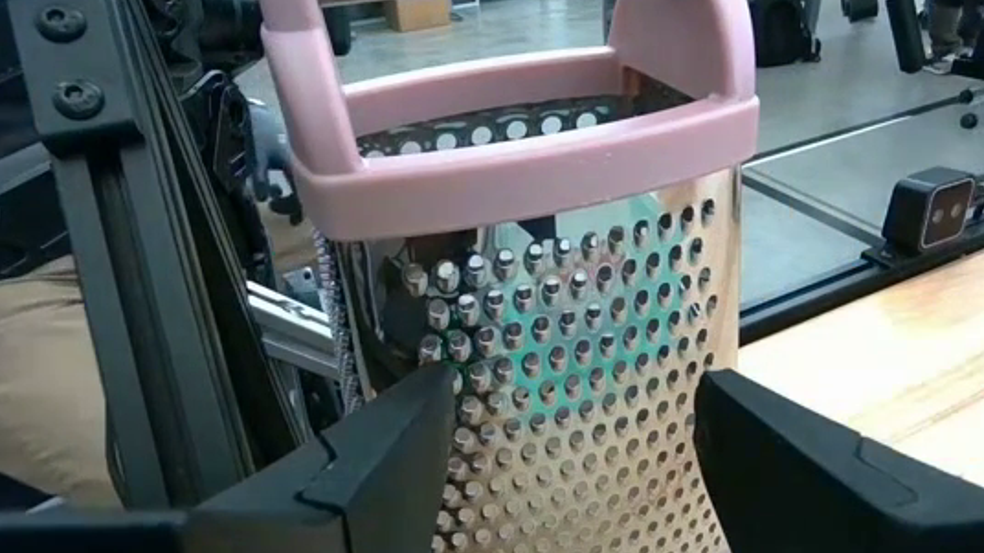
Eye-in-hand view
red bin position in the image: not in frame
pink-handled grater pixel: 562,307
